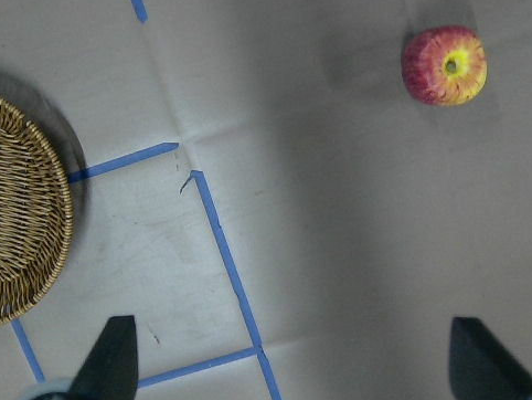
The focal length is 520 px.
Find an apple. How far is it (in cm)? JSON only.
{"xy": [444, 63], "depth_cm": 42.8}
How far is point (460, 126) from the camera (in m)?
0.504
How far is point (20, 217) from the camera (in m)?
0.521
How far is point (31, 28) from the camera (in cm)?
48.1
